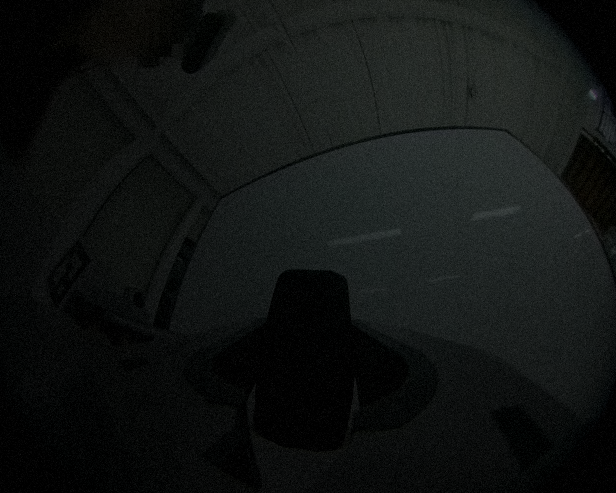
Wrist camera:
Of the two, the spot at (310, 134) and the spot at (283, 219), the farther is the spot at (310, 134).
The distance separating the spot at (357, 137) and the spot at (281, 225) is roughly 57.9 inches.
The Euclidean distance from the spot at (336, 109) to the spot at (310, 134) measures 13.4 inches.
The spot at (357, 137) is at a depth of 48.1 inches.
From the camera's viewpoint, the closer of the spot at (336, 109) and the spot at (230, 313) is the spot at (230, 313).
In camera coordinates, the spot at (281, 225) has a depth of 12.5 inches.
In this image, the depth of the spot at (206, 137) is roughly 46.7 inches.
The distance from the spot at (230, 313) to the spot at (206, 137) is 72.9 inches.
